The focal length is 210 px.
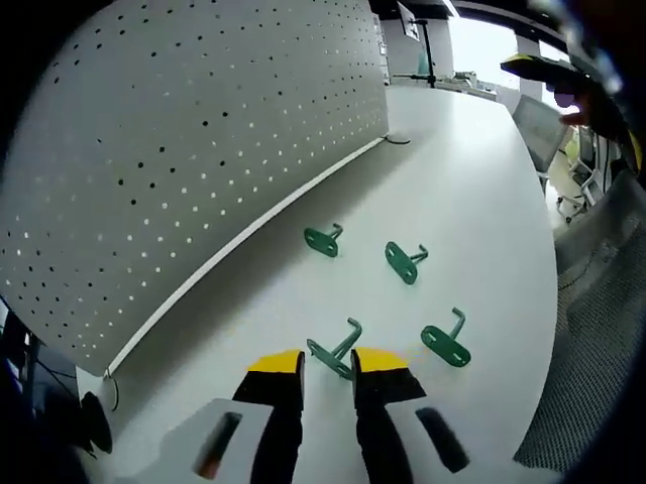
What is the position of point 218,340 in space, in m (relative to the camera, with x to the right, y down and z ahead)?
(-0.102, 0.086, 0.172)

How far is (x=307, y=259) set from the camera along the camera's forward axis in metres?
0.222

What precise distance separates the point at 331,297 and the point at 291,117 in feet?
0.738

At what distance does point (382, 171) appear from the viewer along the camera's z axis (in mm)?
319

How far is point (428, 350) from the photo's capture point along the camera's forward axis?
13.7cm

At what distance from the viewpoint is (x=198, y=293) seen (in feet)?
0.705

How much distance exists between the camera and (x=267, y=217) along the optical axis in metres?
0.289

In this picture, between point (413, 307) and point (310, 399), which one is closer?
point (310, 399)

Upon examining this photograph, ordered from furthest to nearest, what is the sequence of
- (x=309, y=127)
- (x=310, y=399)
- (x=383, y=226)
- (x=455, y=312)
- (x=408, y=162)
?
1. (x=408, y=162)
2. (x=309, y=127)
3. (x=383, y=226)
4. (x=455, y=312)
5. (x=310, y=399)

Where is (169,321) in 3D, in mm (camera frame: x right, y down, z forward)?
(-186, 85, 194)

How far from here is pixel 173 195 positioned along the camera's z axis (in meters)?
0.171

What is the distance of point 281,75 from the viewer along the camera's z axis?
0.192 meters

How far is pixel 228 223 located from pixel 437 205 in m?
0.262

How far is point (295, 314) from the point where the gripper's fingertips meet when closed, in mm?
62

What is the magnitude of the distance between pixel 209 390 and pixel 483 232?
328mm

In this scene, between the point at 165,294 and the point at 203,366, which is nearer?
the point at 203,366

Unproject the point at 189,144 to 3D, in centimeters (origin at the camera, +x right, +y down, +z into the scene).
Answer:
(-13.5, -10.4, 16.2)

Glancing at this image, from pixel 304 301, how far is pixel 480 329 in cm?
15.9

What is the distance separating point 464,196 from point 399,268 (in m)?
0.171

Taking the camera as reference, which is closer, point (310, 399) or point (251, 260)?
point (310, 399)

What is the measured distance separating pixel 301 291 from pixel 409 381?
14.3cm

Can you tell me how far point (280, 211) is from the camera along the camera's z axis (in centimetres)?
29.1

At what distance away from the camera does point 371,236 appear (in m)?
0.228

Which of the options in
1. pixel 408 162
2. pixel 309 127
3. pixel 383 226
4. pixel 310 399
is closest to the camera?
pixel 310 399

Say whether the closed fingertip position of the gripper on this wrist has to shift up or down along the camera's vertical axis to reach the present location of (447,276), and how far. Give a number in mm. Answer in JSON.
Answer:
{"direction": "up", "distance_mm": 25}

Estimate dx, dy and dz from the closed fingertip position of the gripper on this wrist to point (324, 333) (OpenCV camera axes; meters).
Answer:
(0.002, 0.017, 0.041)

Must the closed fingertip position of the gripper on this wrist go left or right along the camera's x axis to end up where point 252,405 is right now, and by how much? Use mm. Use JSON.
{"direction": "left", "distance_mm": 22}
